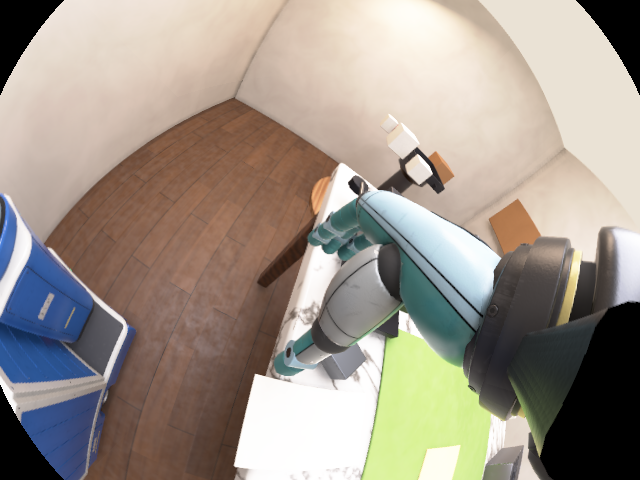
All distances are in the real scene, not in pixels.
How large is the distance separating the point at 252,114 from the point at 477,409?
2.56m

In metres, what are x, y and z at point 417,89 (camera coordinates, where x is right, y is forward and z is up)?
(0.860, 1.398, 1.328)

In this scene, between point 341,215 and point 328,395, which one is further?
point 328,395

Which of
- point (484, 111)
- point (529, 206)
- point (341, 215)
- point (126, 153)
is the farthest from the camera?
point (529, 206)

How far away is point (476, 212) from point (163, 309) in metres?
3.06

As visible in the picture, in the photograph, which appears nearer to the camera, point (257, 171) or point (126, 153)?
point (126, 153)

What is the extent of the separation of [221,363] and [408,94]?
7.583 ft

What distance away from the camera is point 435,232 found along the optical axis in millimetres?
73

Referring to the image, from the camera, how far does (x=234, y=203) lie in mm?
1192

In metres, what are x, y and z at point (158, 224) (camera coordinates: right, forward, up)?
(-0.822, 0.857, 0.079)

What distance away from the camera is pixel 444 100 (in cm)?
138.7

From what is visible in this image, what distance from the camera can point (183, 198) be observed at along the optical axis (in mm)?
1005

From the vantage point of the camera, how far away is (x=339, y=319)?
96mm

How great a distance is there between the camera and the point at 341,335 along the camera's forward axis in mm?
99

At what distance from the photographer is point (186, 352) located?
68.0 cm

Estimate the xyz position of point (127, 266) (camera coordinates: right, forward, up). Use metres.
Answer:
(-0.878, 0.677, -0.121)

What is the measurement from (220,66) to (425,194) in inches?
94.43

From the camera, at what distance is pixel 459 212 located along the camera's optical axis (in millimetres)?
2208

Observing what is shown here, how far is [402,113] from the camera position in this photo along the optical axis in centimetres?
160.8

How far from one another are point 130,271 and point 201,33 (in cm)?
138.1

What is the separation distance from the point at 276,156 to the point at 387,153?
43.57 inches

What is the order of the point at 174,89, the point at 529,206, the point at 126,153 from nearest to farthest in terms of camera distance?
the point at 126,153 < the point at 174,89 < the point at 529,206
